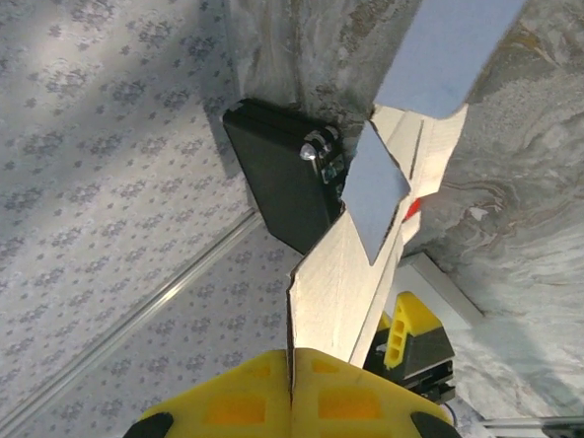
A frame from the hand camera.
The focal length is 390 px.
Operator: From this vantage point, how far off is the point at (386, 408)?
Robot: Depth: 2.5 in.
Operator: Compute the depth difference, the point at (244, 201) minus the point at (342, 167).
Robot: Close to 18.2 in.
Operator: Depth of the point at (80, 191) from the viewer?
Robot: Depth: 22.9 in.
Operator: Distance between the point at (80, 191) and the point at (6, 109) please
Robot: They're about 6.8 in apart.
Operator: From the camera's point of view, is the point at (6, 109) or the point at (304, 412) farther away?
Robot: The point at (6, 109) is the more distant one.
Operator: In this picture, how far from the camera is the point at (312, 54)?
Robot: Its depth is about 18.3 in.
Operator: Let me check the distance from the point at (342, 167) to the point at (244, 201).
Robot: About 19.9 in apart.
